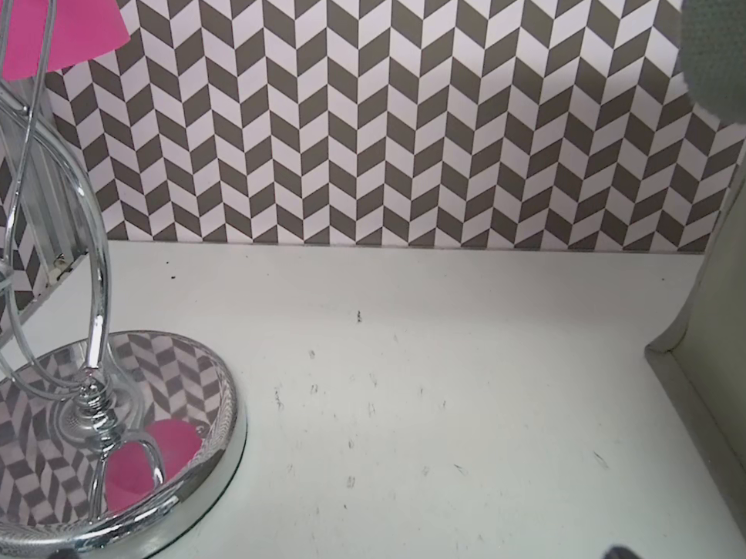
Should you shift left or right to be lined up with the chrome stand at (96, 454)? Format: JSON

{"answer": "left"}

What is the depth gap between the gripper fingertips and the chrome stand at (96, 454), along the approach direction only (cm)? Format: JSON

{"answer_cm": 14.0}

